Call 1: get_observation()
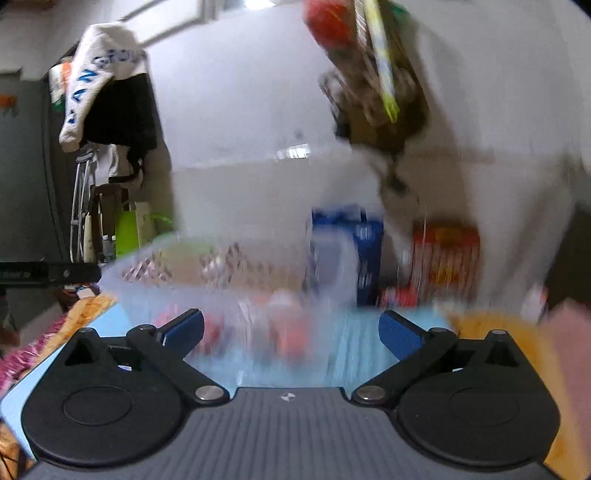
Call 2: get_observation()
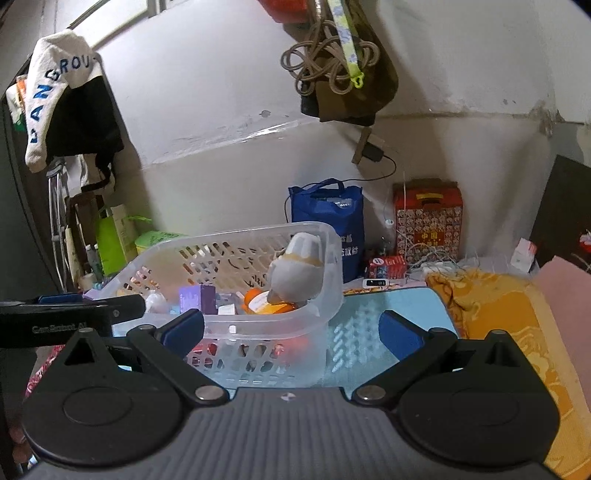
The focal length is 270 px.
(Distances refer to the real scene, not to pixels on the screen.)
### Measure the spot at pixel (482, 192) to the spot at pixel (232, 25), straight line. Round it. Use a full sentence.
The direct distance between the spot at pixel (482, 192) and the spot at pixel (232, 25) works out to 114 cm.

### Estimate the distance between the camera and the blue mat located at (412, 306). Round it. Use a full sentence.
The blue mat located at (412, 306) lies at roughly 36 cm from the camera.

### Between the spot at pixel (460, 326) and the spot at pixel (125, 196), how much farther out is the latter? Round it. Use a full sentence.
Behind the spot at pixel (460, 326), at a greater camera distance, sits the spot at pixel (125, 196), by 56 cm.

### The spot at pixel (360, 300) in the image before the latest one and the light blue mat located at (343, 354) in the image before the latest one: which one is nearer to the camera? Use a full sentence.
Between the spot at pixel (360, 300) in the image before the latest one and the light blue mat located at (343, 354) in the image before the latest one, the one closer to the camera is the light blue mat located at (343, 354) in the image before the latest one.

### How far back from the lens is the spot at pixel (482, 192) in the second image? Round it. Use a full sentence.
The spot at pixel (482, 192) in the second image lies at roughly 87 cm from the camera.

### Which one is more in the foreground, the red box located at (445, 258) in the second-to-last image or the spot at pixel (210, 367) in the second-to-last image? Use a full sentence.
Of the two, the red box located at (445, 258) in the second-to-last image and the spot at pixel (210, 367) in the second-to-last image, the one nearest the camera is the spot at pixel (210, 367) in the second-to-last image.

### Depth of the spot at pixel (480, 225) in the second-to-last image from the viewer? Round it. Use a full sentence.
The camera depth at the spot at pixel (480, 225) in the second-to-last image is 87 cm.

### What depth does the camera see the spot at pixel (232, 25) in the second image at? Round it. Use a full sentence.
The photo places the spot at pixel (232, 25) in the second image at a depth of 76 cm.

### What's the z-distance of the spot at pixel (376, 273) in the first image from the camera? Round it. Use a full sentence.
Looking through the camera, the spot at pixel (376, 273) in the first image is about 95 cm away.

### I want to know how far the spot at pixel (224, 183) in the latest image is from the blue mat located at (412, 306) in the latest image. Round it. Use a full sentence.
In the real scene, the spot at pixel (224, 183) in the latest image and the blue mat located at (412, 306) in the latest image are separated by 89 cm, point to point.

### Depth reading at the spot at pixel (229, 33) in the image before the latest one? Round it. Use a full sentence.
The camera is separated from the spot at pixel (229, 33) in the image before the latest one by 89 cm.

